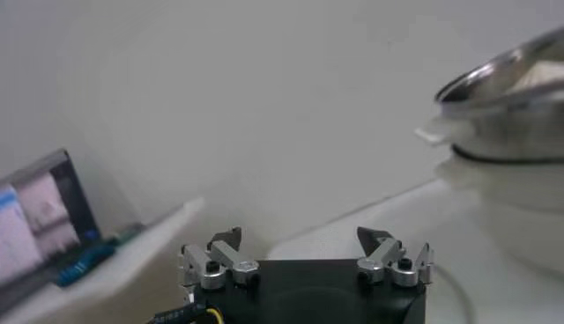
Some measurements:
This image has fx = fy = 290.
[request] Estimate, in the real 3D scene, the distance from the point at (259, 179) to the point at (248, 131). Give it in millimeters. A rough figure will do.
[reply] 120 mm.
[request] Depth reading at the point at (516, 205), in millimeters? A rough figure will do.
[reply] 308 mm.
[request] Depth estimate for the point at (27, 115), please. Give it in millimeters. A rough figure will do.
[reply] 748 mm.
